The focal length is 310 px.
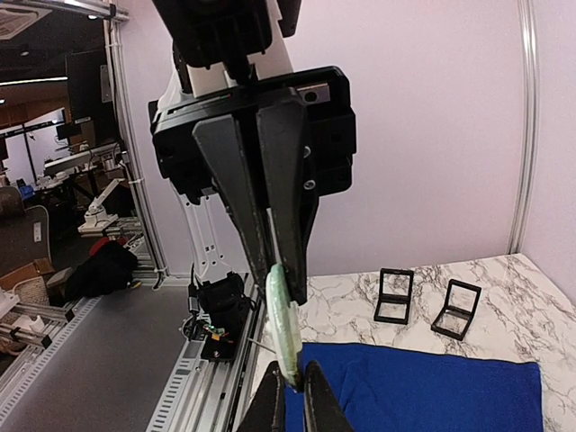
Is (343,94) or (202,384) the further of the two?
(202,384)

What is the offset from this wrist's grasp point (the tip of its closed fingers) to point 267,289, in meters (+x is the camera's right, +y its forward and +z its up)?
(-0.008, 0.000, 0.030)

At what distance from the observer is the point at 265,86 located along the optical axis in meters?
0.139

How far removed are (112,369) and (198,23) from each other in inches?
25.69

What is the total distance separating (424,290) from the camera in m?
0.634

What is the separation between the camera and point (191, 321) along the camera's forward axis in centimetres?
64.2

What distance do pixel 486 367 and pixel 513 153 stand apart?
1.773 feet

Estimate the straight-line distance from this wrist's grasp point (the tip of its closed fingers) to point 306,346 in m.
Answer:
0.472

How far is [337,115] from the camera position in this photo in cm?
14.7

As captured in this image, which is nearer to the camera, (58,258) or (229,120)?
(229,120)

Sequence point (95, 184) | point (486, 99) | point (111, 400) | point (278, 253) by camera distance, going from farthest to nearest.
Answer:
1. point (95, 184)
2. point (486, 99)
3. point (111, 400)
4. point (278, 253)

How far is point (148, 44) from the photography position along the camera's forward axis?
606 mm

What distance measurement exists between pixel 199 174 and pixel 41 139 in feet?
14.783

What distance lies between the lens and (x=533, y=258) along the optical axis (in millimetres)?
643

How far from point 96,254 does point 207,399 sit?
1.838 feet

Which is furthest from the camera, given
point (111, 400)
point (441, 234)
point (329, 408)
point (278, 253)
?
point (441, 234)

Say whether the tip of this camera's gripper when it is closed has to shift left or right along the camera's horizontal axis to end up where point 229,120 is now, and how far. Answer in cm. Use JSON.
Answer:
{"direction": "left", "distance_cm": 2.6}

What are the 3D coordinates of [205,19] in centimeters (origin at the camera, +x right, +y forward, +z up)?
(-2.8, 8.6, 6.6)

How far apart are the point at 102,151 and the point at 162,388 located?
2.394ft

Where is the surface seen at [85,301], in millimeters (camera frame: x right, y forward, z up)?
(-588, 726, -251)

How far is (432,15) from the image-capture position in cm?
53.8

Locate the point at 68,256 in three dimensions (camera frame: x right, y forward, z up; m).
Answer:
(-2.182, 2.485, -0.409)

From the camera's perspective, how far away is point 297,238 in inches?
4.17

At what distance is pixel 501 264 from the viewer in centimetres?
66.6

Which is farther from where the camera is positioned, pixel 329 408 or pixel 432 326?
pixel 432 326

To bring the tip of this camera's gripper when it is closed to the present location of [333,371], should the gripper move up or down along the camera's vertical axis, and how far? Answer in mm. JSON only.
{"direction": "down", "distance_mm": 206}
